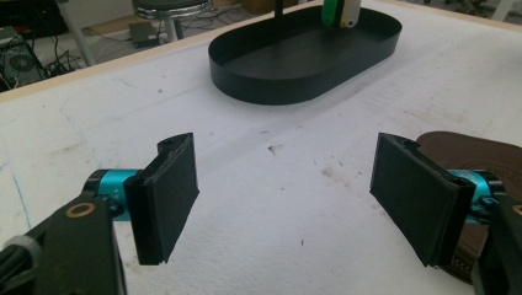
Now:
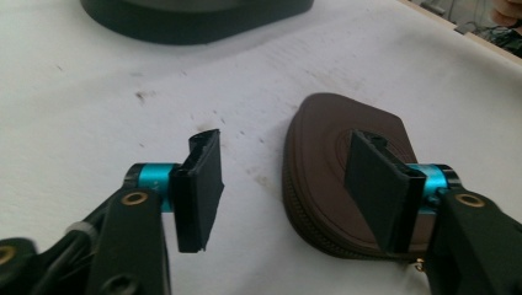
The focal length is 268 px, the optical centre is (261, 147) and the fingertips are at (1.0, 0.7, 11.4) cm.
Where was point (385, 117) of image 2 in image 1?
[498, 147]
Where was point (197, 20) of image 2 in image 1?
[304, 82]
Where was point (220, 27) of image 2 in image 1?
[321, 84]
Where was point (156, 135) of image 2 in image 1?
[291, 180]
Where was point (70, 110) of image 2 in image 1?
[226, 164]
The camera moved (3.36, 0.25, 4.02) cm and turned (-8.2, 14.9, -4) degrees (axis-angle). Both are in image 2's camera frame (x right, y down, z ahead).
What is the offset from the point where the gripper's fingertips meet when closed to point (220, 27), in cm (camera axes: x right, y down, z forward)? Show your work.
In image 1: (321, 84)
Lens distortion: small
With the camera's turn undone = (321, 84) rotated by (8.2, -14.9, 4) degrees = (257, 46)
Shift in x = 257 - 220 = 37 px
Pixels from centre = 257 - 261 = -4 px
Depth = (focal length · move right - pixels from centre · move ahead) / shift = (268 · 3.36 - (-4) · 4.02) / 37 = (900.48 - (-16.08)) / 37 = 916.56 / 37 = 24.8 cm
Right of the camera = (x - centre x) · depth / focal length = (220 - 261) · 24.8 / 268 = -3.8 cm
Down from the camera = (y - centre y) · depth / focal length = (27 - 147) · 24.8 / 268 = -11.1 cm
Offset = (right, down, depth) - fingertips = (-3.8, -11.1, 24.8) - (1.0, 0.7, 11.4) = (-4.8, -11.8, 13.4) cm
Between the fingers? no
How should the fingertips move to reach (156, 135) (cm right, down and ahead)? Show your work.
In image 1: (291, 180)
Lens distortion: small
With the camera's turn undone = (291, 180) rotated by (8.2, -14.9, 4) degrees = (220, 141)
Shift in x = 220 - 156 = 64 px
Pixels from centre = 220 - 261 = -41 px
Depth = (focal length · move right - pixels from centre · move ahead) / shift = (268 · 3.36 - (-41) · 4.02) / 64 = (900.48 - (-164.82)) / 64 = 1065.3 / 64 = 16.6 cm
Right of the camera = (x - centre x) · depth / focal length = (156 - 261) · 16.6 / 268 = -6.5 cm
Down from the camera = (y - centre y) · depth / focal length = (135 - 147) · 16.6 / 268 = -0.7 cm
Offset = (right, down, depth) - fingertips = (-6.5, -0.7, 16.6) - (1.0, 0.7, 11.4) = (-7.5, -1.4, 5.2) cm
Between the fingers? no
